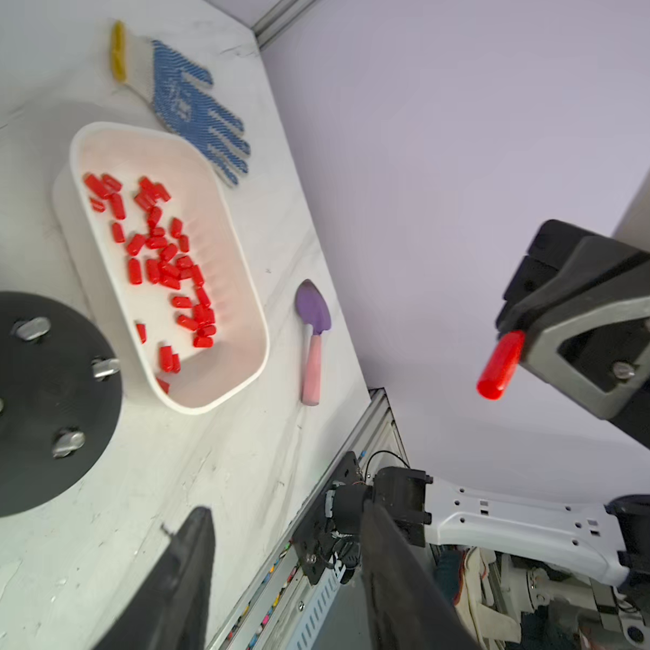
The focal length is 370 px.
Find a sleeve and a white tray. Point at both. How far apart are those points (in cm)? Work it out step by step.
Sleeve: at (500, 366), depth ≈ 13.0 cm
White tray: at (244, 338), depth ≈ 42.5 cm
Offset in the image plane ≈ 13.1 cm
Depth offset = 42.5 - 13.0 = 29.5 cm
Total distance = √(offset in the image plane² + depth offset²) = √(13.1² + 29.5²) = 32.3 cm
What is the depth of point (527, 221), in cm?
60.1
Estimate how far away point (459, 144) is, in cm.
61.9
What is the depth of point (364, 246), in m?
0.749
